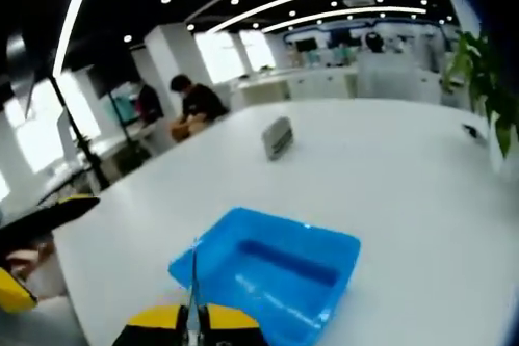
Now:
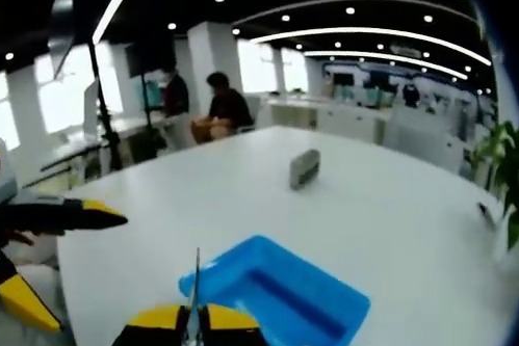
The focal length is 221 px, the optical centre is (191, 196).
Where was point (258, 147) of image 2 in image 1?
[233, 130]
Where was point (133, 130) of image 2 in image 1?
[115, 148]
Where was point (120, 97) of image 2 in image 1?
[95, 120]
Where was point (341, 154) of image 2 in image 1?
[314, 115]
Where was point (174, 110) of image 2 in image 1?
[149, 119]
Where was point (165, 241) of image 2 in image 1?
[159, 237]
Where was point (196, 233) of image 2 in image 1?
[185, 223]
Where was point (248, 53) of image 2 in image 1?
[207, 45]
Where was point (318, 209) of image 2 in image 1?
[298, 171]
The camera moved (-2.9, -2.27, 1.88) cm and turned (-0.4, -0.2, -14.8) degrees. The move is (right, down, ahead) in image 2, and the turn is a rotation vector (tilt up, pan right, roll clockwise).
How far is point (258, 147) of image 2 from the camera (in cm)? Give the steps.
Match in image 1: (233, 130)
Lens distortion: small
Without the rotation = (233, 130) rotated by (0.4, 0.2, 14.8) degrees = (250, 141)
Disparity in x = 250 − 258 = -8 px, too small to triangulate
Depth ≈ 81.0 cm
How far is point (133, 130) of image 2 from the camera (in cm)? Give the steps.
Match in image 1: (115, 148)
Lens distortion: small
Without the rotation = (115, 148) rotated by (0.4, 0.2, 14.8) degrees = (131, 129)
Disparity in x = 131 − 133 = -2 px, too small to triangulate
Depth ≈ 202.6 cm
